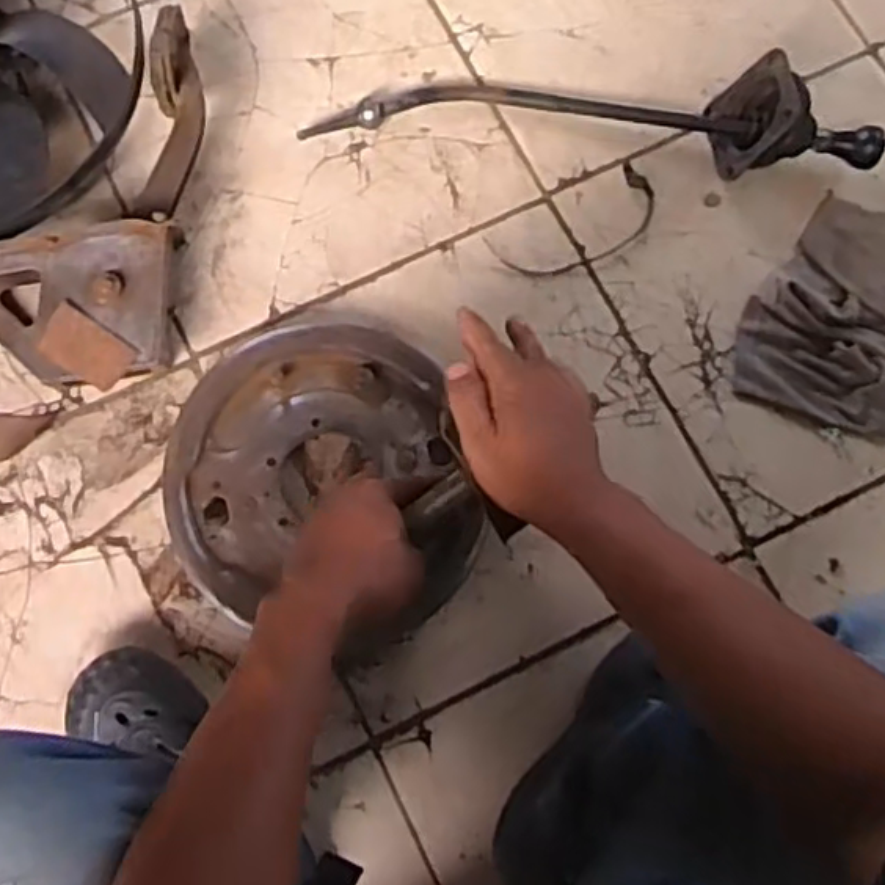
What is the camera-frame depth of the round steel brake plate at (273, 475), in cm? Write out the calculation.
Opposite edges: (370, 322), (370, 649)
Actual size across the view ≈ 30.0 cm
Size in the image = 649 − 322 = 327 px
Focal length ≈ 940 px
Depth = focal length × actual size ÷ size in the image = 940 × 30.0 ÷ 327 = 86.2 cm
